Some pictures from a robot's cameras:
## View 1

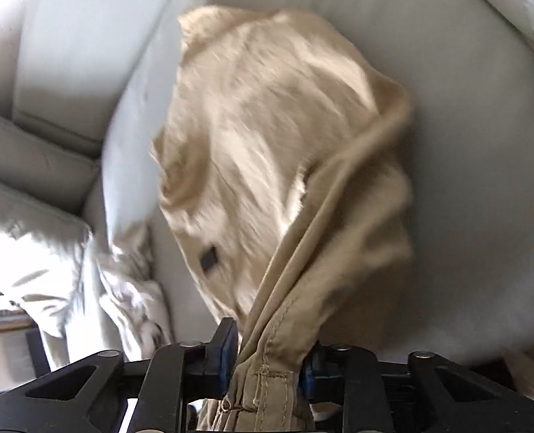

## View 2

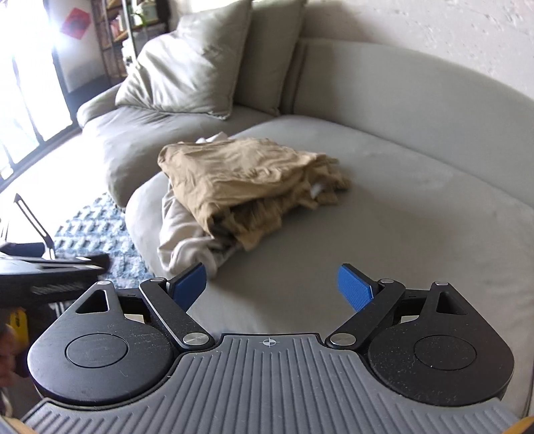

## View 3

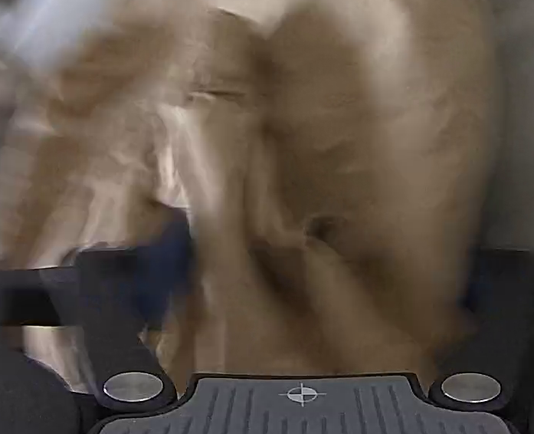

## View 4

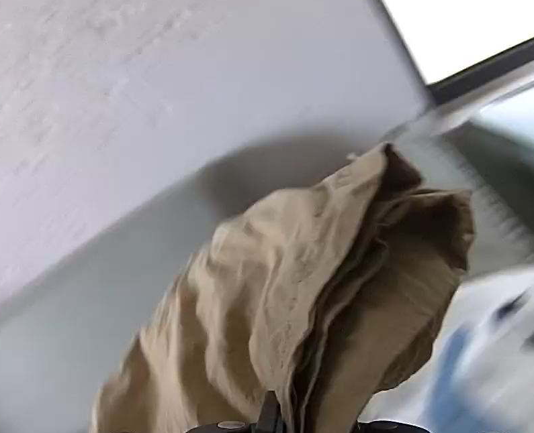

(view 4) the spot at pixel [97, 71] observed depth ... 0.79 m.
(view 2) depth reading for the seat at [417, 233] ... 0.33 m.
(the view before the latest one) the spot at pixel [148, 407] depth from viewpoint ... 0.06 m.
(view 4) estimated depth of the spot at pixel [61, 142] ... 0.82 m.
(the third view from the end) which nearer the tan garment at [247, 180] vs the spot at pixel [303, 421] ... The spot at pixel [303, 421].
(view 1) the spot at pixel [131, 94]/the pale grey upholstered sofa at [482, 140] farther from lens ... The spot at pixel [131, 94].
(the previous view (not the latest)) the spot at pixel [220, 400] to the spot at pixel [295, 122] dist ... 0.11 m.
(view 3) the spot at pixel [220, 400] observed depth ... 0.06 m.
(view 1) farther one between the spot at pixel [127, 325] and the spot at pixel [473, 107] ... The spot at pixel [127, 325].
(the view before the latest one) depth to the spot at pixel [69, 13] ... 0.51 m.
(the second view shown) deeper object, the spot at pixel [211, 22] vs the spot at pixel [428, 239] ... The spot at pixel [211, 22].
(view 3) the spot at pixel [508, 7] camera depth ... 0.18 m.
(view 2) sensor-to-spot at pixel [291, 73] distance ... 0.75 m.
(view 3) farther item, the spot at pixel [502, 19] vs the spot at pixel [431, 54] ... The spot at pixel [502, 19].
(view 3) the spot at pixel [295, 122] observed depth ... 0.16 m.
